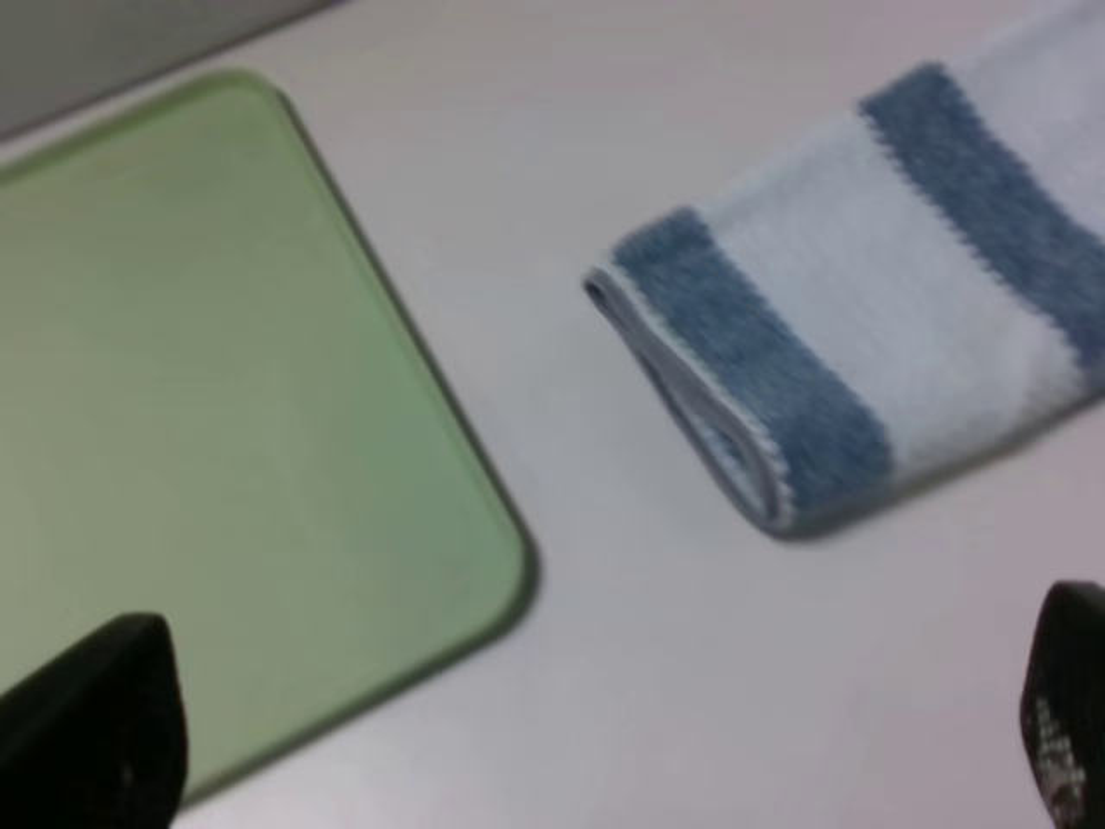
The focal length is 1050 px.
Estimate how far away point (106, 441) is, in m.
0.488
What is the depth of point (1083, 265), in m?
0.451
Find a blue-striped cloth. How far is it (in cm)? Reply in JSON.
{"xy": [881, 310], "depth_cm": 45.3}
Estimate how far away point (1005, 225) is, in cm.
46.3
